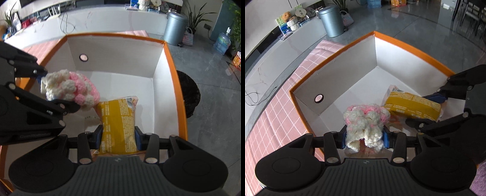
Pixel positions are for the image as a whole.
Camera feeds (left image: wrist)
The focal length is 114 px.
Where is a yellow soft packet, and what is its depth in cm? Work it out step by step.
Location: (119, 120)
Endpoints: (103, 126), (134, 125)
Span in the image = √((134 − 103)² + (126 − 125)²) = 31 px
Physical span ≈ 3.6 cm
Distance = focal length × physical span ÷ span in the image = 114 × 3.6 ÷ 31 = 13.2 cm
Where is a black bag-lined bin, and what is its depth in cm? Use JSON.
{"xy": [190, 93], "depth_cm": 54.0}
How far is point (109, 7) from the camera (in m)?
1.065
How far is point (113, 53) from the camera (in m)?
0.229
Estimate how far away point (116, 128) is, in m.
0.121
